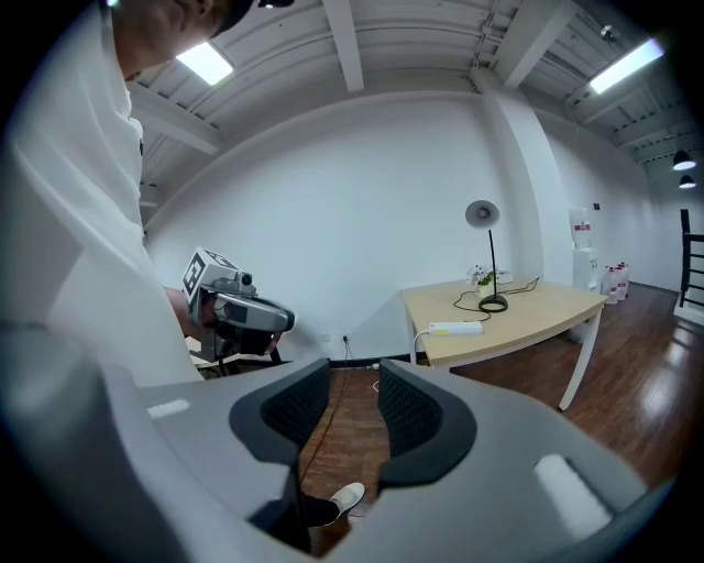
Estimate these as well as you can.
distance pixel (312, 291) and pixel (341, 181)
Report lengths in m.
I get 1.052 meters.
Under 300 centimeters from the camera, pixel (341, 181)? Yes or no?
Yes.
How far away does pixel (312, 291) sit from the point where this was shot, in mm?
Pixel (312, 291) sits about 1554 millimeters away.
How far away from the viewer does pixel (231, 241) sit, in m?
Maybe 1.648 meters.
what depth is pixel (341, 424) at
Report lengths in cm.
Pixel (341, 424) sits about 93.4 centimeters away.
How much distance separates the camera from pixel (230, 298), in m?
Somewhere near 0.176 meters.
